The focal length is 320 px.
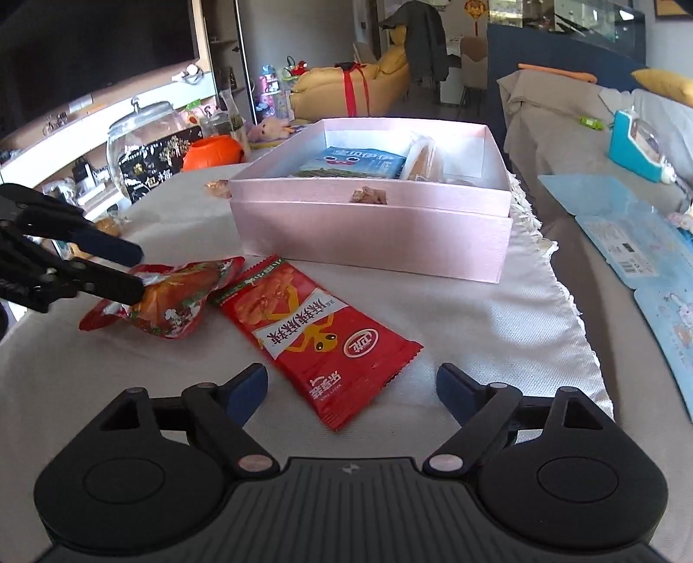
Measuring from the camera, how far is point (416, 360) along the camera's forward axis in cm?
16.5

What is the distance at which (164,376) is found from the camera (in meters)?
0.167

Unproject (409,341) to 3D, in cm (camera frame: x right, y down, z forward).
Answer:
(3.1, 2.6, 16.7)

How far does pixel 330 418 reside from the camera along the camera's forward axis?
0.139m

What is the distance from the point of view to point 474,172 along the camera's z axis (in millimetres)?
335

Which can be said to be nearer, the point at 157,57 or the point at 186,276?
the point at 186,276

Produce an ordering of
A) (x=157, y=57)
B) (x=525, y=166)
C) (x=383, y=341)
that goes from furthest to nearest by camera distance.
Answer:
1. (x=157, y=57)
2. (x=525, y=166)
3. (x=383, y=341)

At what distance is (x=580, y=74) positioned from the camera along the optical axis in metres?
1.033

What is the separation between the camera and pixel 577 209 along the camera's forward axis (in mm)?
463

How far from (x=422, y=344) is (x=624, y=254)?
1.343ft

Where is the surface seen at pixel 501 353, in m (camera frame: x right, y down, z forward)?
(0.081, 0.033, 0.159)

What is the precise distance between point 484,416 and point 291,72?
4001 millimetres

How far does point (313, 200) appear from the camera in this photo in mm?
205

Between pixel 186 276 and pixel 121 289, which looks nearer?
pixel 121 289

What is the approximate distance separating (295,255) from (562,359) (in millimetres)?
193

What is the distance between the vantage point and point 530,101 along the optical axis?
1143 mm

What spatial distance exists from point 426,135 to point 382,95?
1569mm

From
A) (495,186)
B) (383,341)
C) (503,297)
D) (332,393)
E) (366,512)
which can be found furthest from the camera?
(495,186)

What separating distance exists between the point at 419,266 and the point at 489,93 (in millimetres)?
1773

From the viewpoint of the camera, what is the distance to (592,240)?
0.387 meters

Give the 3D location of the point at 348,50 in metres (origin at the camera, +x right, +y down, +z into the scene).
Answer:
(-0.033, -3.704, 3.951)

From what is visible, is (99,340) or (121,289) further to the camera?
(99,340)

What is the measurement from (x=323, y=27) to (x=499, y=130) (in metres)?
3.462
